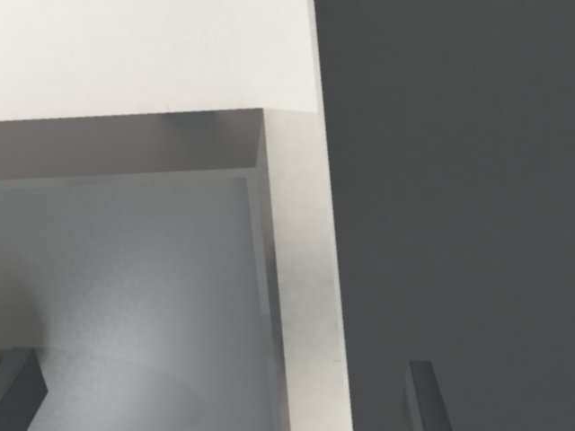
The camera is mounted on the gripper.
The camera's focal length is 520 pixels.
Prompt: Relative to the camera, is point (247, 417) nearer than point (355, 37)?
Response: Yes.

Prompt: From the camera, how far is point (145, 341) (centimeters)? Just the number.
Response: 21.5

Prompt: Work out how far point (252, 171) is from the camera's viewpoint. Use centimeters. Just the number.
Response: 12.8

